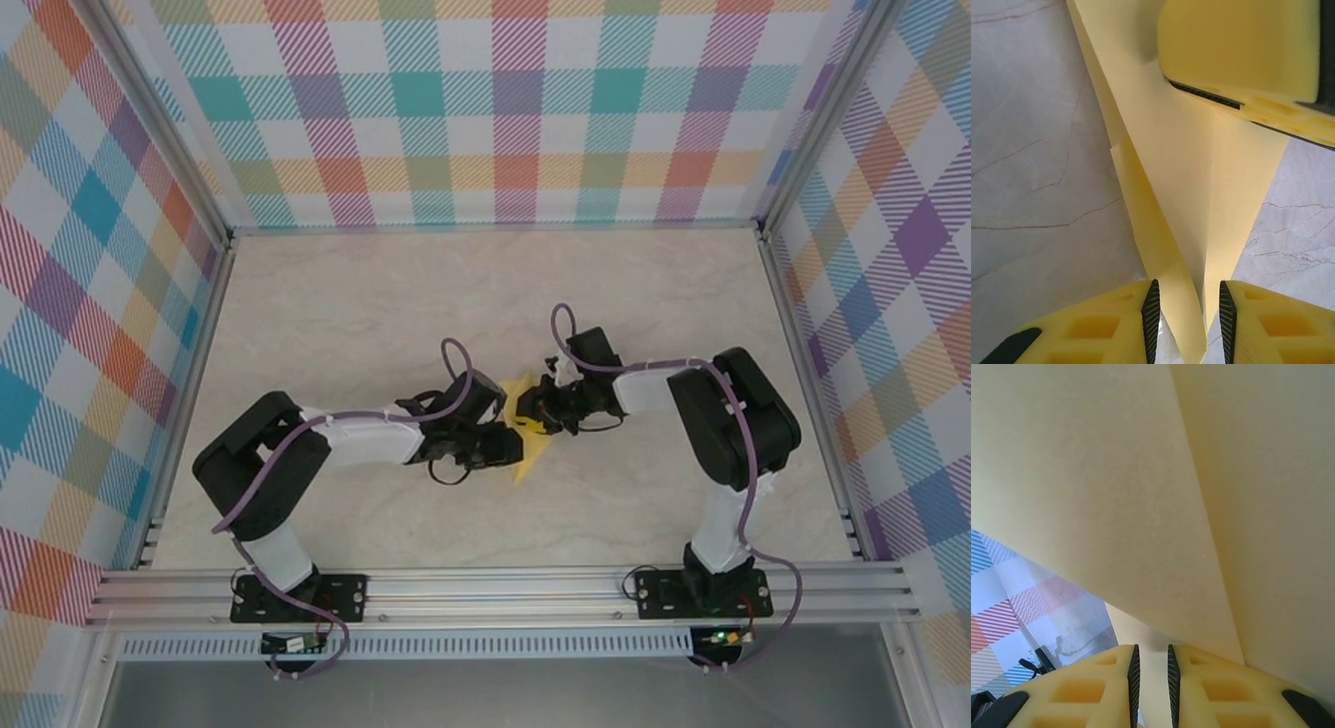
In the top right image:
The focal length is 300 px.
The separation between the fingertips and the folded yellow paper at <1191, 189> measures 34 mm.
